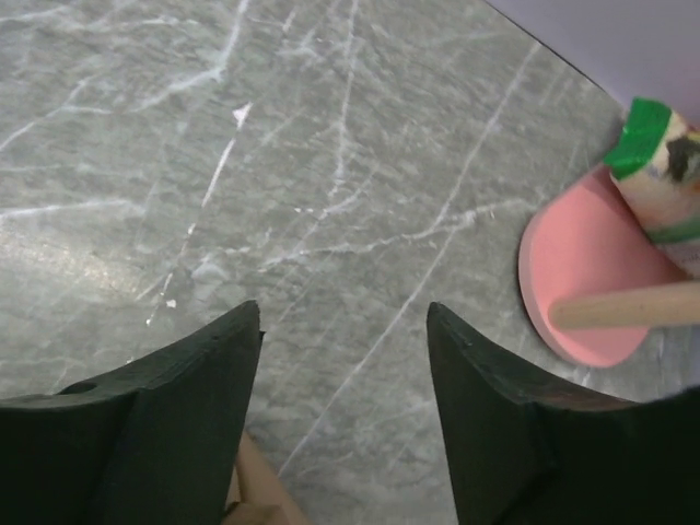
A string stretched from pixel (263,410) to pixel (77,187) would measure 204 millimeters.
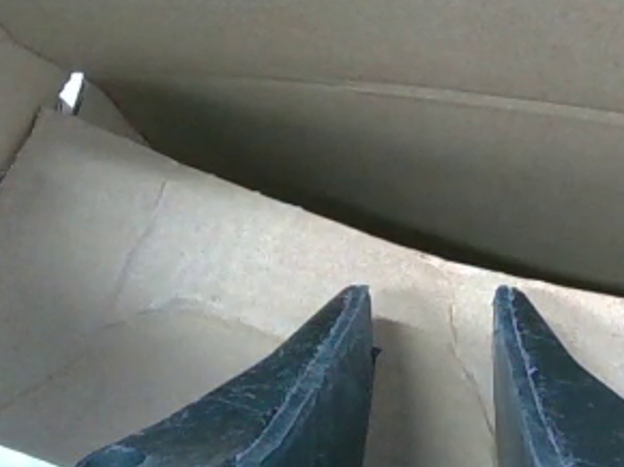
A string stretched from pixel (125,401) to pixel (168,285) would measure 22 millimeters.
